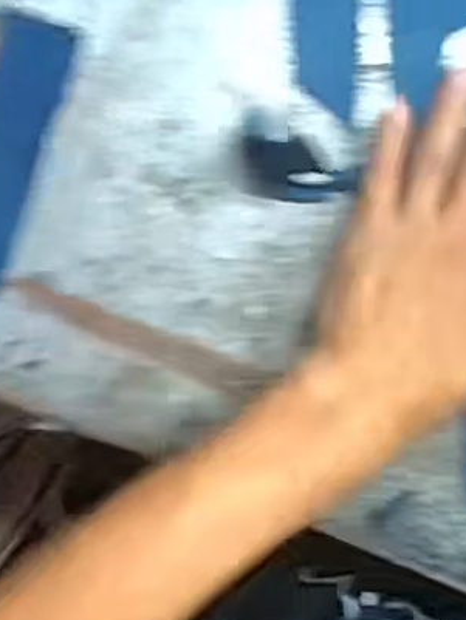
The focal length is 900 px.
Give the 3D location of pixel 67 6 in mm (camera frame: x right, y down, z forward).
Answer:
(-79, -144, 426)

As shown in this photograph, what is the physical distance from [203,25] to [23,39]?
0.281 ft

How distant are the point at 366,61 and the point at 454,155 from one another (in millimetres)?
61

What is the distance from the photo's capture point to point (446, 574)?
43.7 centimetres

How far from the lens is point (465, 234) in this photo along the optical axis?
401mm

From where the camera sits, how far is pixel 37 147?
17.17 inches

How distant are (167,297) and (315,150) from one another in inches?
3.95

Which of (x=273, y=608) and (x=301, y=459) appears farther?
(x=273, y=608)

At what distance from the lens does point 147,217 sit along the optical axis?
0.438 m

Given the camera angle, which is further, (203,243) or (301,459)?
(203,243)

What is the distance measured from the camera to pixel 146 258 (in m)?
0.441

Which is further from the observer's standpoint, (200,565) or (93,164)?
(93,164)

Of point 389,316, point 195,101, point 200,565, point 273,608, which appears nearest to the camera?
point 200,565

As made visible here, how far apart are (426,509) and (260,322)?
0.121m

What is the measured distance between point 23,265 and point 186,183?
0.295ft

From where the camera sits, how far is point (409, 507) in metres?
0.438

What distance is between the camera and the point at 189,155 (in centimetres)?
43.3

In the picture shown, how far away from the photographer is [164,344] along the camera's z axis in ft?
1.453

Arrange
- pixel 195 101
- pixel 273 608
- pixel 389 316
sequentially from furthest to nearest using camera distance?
pixel 273 608 → pixel 195 101 → pixel 389 316

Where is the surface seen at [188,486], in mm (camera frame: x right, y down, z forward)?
(-17, 69, 356)

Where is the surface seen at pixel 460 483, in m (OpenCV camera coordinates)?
(0.110, 0.084, 0.435)

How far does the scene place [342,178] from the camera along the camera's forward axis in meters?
0.419
